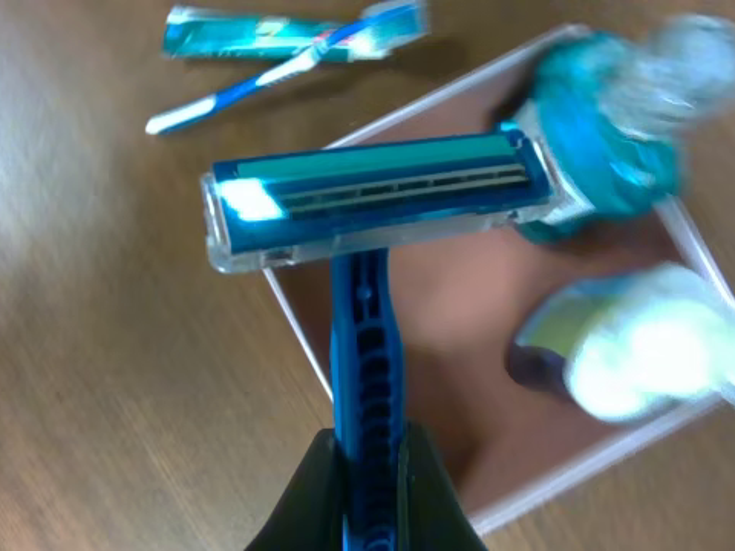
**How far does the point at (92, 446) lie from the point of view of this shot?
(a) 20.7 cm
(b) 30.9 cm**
b

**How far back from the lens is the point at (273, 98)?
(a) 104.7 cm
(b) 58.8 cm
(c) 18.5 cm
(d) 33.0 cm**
d

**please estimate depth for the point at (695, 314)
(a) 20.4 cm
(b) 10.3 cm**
a

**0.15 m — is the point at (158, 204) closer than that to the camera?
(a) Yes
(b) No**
b

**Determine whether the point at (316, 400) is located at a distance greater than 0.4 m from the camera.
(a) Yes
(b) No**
b

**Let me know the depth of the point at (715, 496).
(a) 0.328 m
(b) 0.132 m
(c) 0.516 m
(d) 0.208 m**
a

